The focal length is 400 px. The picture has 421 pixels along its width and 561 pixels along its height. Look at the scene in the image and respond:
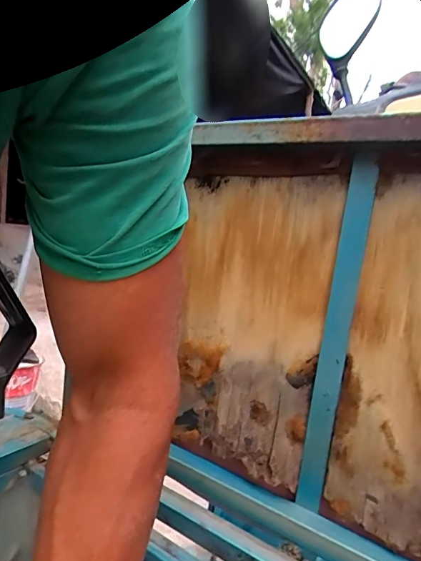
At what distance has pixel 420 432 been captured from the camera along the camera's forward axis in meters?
0.287

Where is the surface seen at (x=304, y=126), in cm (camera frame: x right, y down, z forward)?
(7.0, -11.4, 30.1)

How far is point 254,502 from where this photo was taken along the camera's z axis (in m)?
0.338

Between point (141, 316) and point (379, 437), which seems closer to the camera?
point (141, 316)

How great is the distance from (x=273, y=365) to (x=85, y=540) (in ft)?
0.612

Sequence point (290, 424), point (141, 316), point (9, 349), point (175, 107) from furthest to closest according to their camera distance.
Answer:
point (9, 349) > point (290, 424) > point (141, 316) > point (175, 107)

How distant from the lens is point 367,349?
30.5 cm

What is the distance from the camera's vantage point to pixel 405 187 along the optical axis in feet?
0.937

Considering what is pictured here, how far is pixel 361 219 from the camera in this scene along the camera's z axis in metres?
0.299

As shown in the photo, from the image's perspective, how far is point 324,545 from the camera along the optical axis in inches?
12.14

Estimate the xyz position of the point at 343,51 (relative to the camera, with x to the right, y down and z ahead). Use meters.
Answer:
(0.241, -0.416, 0.734)

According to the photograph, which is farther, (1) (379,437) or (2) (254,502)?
(2) (254,502)

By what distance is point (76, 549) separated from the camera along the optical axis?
0.240 metres

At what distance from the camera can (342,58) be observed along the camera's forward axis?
2.424ft

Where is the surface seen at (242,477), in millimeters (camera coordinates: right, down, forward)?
(29, 177, 360)

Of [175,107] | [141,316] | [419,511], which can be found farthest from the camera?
[419,511]

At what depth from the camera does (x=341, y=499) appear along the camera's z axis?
1.030ft

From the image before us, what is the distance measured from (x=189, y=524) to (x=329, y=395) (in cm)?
16.3

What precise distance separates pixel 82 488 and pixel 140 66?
9.47 inches

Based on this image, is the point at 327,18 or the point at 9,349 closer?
the point at 9,349

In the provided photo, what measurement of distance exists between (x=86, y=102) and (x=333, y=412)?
272 mm

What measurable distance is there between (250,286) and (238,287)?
12 millimetres

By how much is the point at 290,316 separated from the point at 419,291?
9.9 cm
